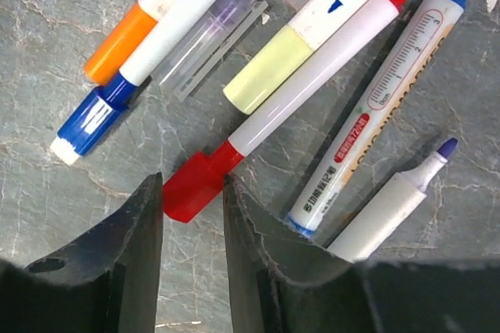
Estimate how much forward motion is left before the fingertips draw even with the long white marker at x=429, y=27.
~29 millimeters.
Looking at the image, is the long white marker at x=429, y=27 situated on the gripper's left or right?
Right.
